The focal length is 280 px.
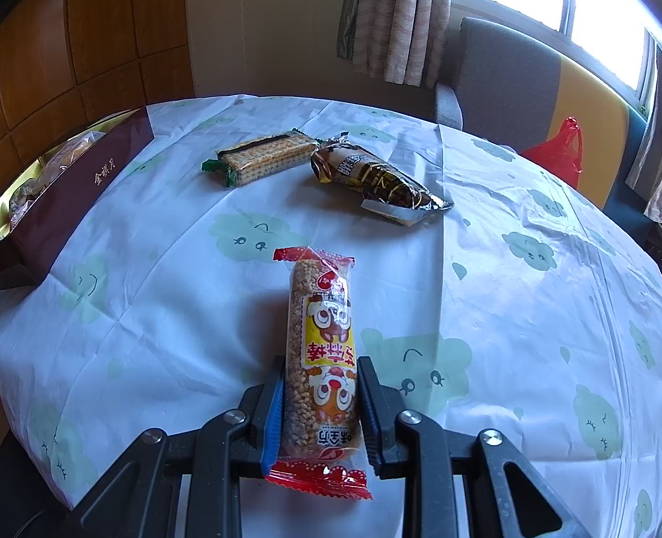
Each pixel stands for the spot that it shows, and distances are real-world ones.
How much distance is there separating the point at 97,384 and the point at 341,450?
12.6 cm

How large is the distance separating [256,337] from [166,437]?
0.235 feet

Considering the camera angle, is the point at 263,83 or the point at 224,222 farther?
the point at 263,83

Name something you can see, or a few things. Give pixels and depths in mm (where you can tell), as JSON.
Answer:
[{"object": "cracker packet", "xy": [265, 159], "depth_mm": 220}, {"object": "puffed-rice bar", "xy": [321, 337], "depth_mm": 104}, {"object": "dark brown wrapped snack", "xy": [377, 179], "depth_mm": 194}, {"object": "grey chair", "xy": [508, 80]}, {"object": "red bag", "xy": [557, 152]}, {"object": "cloud-print tablecloth", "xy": [508, 292], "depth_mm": 162}]

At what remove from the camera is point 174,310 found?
132 millimetres

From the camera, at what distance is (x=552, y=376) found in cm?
12.1

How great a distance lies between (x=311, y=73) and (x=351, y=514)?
1518 millimetres

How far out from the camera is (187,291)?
14.1 cm

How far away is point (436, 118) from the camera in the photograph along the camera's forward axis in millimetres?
505

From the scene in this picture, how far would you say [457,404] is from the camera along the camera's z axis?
111 millimetres

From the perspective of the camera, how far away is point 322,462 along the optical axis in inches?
3.27

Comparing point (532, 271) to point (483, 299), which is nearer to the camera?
point (483, 299)

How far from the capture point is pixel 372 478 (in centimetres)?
8.7

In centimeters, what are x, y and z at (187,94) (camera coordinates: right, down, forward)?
(-89.2, -113.5, 132.6)

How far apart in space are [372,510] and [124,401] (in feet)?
0.40

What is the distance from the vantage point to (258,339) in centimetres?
12.8

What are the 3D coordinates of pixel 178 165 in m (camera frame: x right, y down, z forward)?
(-0.156, -0.111, 0.241)

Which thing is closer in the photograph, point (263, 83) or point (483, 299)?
point (483, 299)
